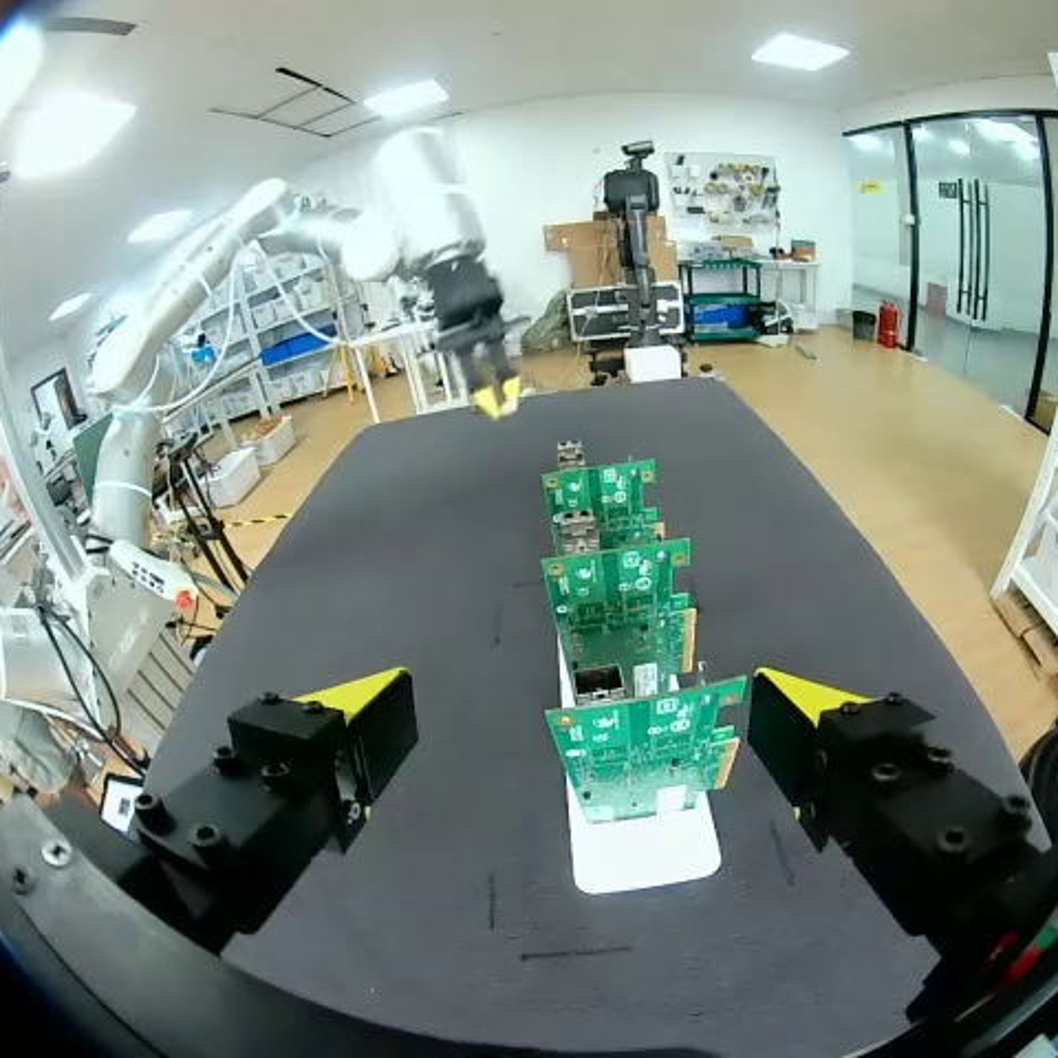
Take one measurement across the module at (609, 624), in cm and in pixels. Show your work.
Actual span ≈ 6.7 cm
Edges: (558, 632), (693, 612)
Span in pixels = √((693 - 558)² + (632 - 612)²) = 136 px
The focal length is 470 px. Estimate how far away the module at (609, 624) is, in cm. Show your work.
Depth = focal length · actual span / span in pixels = 470 · 6.7 / 136 = 23.2 cm
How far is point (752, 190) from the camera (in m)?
3.366
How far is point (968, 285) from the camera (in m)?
2.580
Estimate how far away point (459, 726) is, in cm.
28.7
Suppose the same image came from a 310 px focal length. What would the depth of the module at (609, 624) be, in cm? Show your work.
Depth = focal length · actual span / span in pixels = 310 · 6.7 / 136 = 15.3 cm
